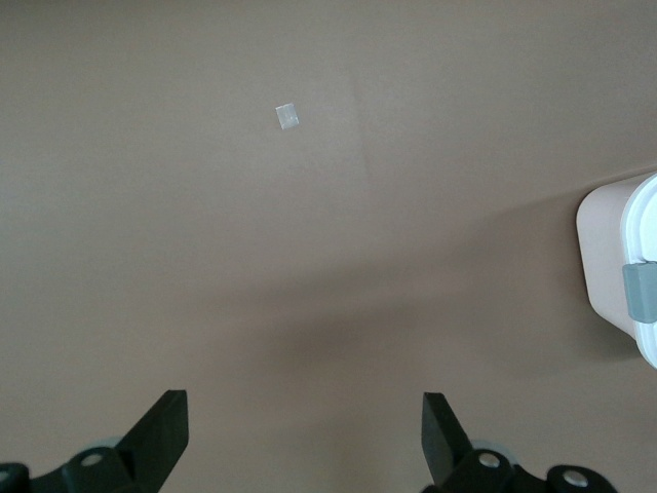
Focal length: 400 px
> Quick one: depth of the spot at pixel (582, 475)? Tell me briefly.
The spot at pixel (582, 475) sits 9.4 centimetres from the camera.
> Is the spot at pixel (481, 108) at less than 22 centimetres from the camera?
No
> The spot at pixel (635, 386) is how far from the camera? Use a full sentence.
As far as I can tell, the spot at pixel (635, 386) is 58.8 centimetres from the camera.
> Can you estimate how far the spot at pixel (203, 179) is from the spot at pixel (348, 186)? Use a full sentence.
The estimated distance from the spot at pixel (203, 179) to the spot at pixel (348, 186) is 19.6 centimetres.
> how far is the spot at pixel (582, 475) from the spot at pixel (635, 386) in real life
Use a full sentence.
The Euclidean distance from the spot at pixel (635, 386) to the spot at pixel (582, 475) measures 65.0 centimetres.
